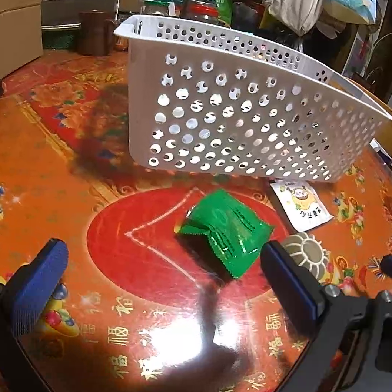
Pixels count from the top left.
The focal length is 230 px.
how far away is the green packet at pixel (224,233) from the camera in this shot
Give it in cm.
Somewhere near 16.5 cm.
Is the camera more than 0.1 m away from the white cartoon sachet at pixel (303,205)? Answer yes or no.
Yes.
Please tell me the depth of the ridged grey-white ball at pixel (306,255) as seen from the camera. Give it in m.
The depth is 0.148 m.
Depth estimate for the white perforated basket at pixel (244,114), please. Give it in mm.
Approximately 156 mm.
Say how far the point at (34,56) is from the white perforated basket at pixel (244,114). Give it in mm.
Looks like 510 mm.
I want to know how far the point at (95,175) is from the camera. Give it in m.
Somewhere near 0.193 m.
